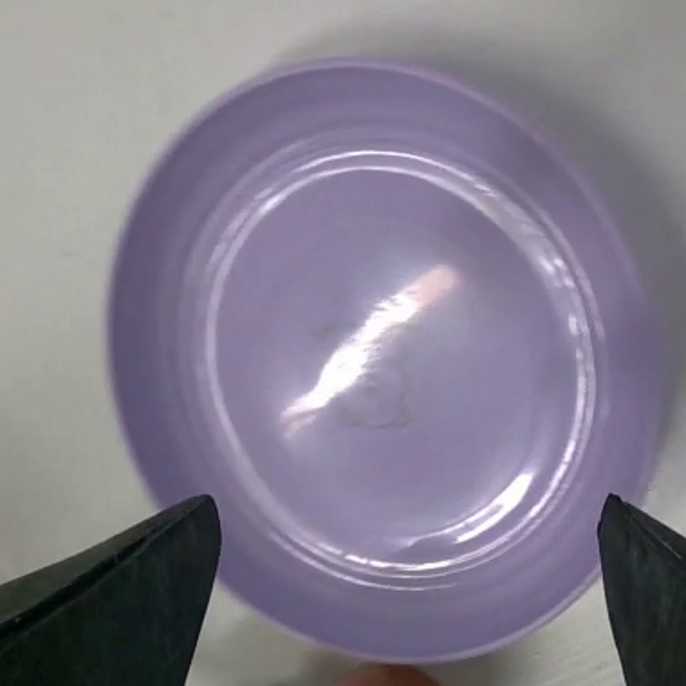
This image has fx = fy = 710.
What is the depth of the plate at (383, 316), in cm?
23.2
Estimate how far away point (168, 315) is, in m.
0.27
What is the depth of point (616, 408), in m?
0.23
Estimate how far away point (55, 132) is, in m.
0.28
